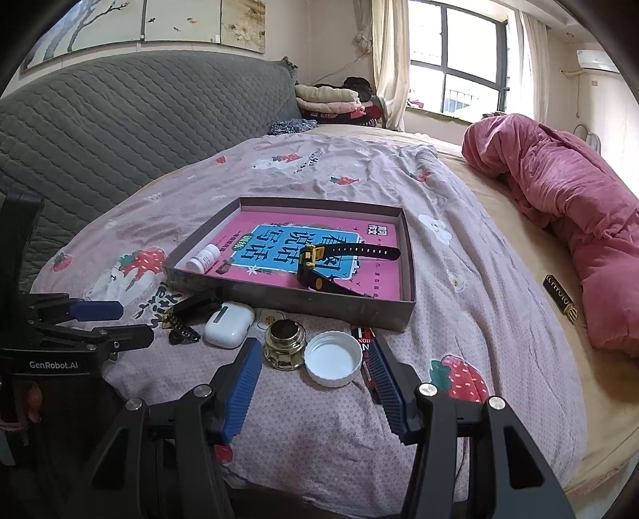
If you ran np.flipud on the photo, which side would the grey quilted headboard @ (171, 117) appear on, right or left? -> left
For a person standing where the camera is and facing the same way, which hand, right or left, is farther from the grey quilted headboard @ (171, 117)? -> right
